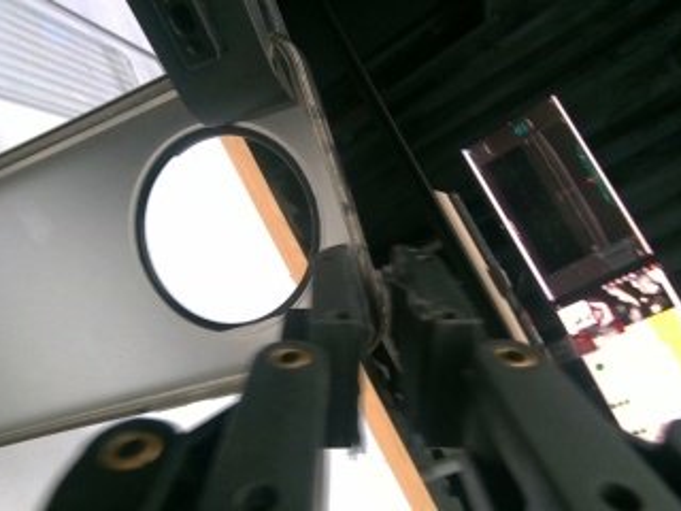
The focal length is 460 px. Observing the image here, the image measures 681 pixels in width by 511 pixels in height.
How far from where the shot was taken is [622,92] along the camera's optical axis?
1.667 meters

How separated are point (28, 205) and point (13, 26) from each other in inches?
9.79

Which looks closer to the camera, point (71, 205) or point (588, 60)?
point (71, 205)

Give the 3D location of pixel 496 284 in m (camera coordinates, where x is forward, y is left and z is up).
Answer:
(1.425, -0.478, -0.088)

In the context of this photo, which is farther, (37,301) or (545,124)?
(545,124)

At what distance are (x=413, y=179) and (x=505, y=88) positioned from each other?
1003 millimetres

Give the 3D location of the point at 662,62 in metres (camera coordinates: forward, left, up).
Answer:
(1.627, -1.126, 0.674)

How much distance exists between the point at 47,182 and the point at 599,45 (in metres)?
2.058

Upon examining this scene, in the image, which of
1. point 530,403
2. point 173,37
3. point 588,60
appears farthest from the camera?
point 588,60

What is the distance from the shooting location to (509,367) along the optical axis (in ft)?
0.210

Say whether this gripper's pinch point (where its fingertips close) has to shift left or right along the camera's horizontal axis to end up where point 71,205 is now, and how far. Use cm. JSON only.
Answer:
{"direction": "left", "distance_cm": 7.5}

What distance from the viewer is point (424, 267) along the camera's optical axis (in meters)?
0.093

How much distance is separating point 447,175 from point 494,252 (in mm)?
468

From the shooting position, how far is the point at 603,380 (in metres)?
1.541

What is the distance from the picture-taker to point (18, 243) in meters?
0.127

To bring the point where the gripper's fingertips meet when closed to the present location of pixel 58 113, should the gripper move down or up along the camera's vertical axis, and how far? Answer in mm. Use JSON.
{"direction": "up", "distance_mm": 96}

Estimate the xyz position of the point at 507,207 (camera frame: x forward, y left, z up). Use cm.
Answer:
(159.6, -57.2, 16.4)

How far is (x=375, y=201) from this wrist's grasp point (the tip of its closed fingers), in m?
1.913

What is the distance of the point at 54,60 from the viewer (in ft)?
1.004

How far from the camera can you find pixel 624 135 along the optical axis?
5.456 ft

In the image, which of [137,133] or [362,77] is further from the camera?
[362,77]

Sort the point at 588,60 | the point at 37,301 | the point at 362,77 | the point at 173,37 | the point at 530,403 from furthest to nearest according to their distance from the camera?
the point at 588,60, the point at 362,77, the point at 37,301, the point at 173,37, the point at 530,403

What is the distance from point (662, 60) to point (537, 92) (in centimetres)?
40.7

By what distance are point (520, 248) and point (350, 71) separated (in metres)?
0.842

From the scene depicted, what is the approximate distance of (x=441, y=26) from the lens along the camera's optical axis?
179.4cm

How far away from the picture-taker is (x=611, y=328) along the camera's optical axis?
1.524 metres

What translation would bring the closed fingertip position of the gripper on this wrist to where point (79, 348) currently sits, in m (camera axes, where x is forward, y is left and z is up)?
(0.020, 0.083, -0.021)
